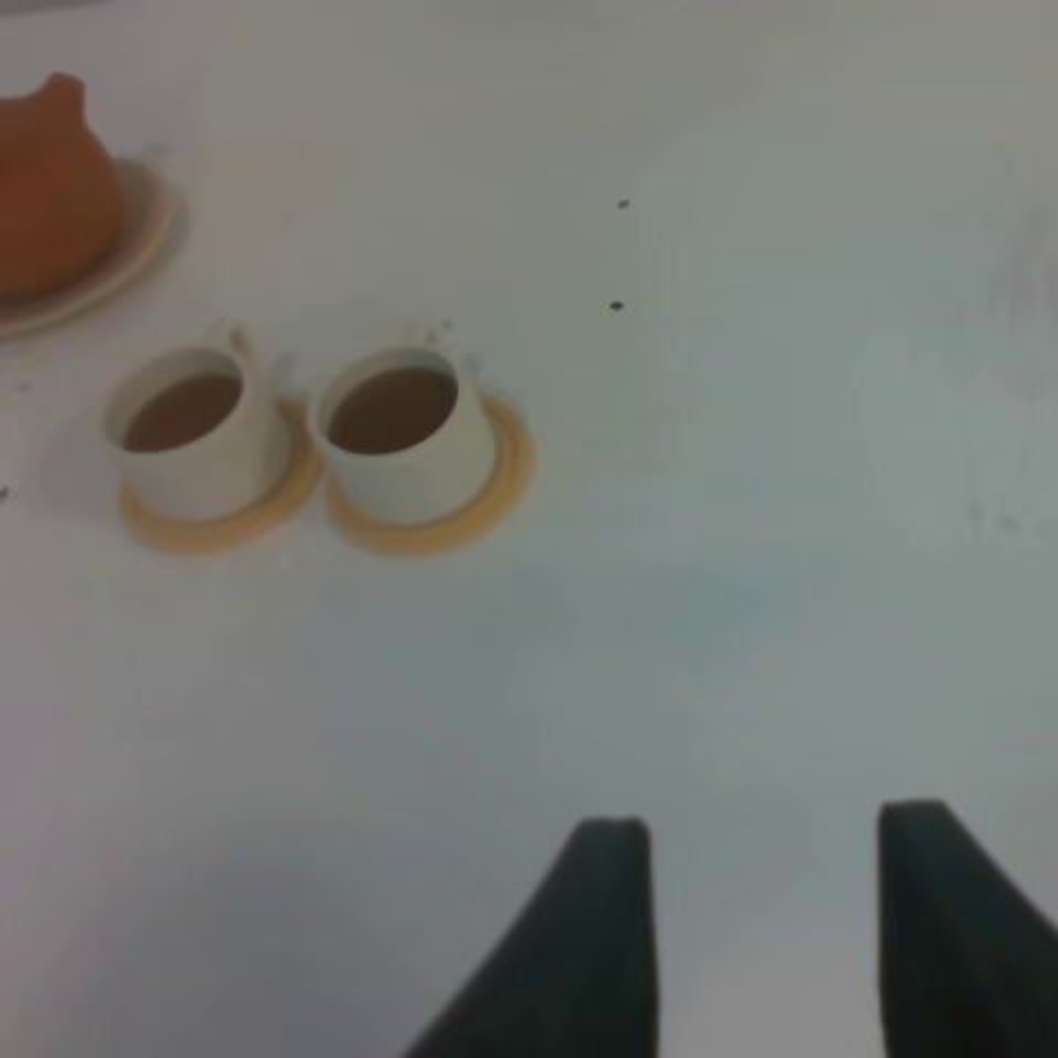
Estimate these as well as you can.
Edge to edge, the teacups span 0.055 meters.
The teacups at (199, 430) and the teapot at (45, 188) sit about 0.149 meters from each other.
The estimated depth of the teapot from the camera is 0.525 meters.
